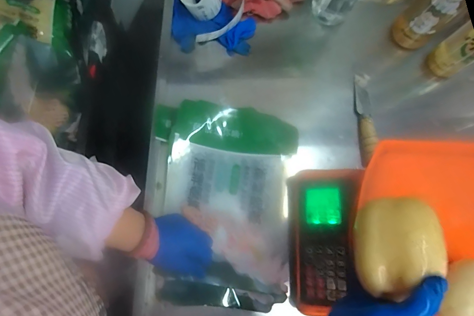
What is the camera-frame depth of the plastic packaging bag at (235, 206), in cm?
52.4
